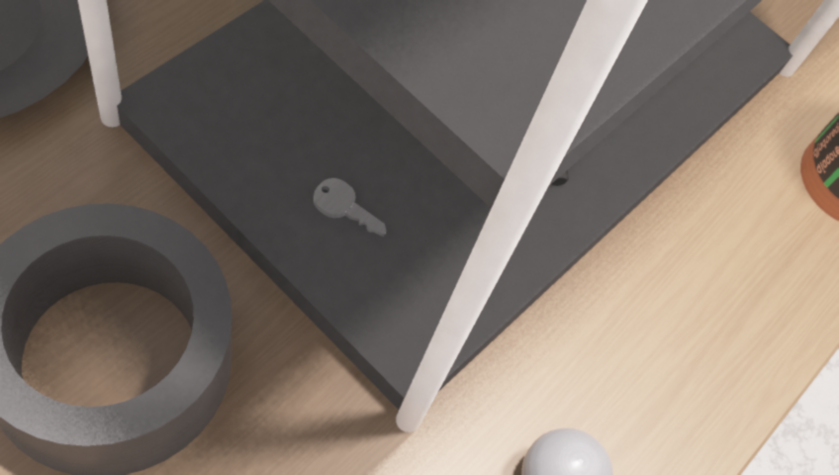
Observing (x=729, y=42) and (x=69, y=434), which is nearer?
(x=69, y=434)

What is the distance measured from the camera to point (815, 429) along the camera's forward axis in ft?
4.83

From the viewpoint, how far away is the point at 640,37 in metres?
0.33

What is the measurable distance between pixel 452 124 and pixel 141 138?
0.26 metres

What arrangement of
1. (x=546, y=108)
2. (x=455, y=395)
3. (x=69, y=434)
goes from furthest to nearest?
(x=455, y=395) > (x=69, y=434) > (x=546, y=108)

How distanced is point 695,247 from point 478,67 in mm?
272

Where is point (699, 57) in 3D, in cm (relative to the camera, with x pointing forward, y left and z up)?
(58.6, -15.8, 10.1)

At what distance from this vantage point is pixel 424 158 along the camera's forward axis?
1.723ft

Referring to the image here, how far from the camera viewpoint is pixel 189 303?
1.491 feet

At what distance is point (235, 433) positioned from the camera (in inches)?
18.22

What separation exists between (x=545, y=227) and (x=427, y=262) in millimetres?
64

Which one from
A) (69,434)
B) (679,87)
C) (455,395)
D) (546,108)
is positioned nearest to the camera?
(546,108)

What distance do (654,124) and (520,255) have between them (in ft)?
0.38

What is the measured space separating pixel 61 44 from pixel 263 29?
102 millimetres

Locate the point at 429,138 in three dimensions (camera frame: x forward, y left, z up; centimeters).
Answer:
(31.3, -0.3, 3.0)

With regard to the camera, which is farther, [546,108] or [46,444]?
[46,444]

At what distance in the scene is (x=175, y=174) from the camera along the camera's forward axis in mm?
509

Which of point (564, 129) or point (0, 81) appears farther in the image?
point (0, 81)

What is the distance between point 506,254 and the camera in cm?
31.7

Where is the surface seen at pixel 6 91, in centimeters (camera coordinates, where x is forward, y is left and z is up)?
(51.0, 20.2, 7.1)

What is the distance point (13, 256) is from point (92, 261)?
38mm

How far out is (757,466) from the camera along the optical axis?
1.43 m

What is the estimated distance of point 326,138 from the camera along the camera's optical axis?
521 millimetres
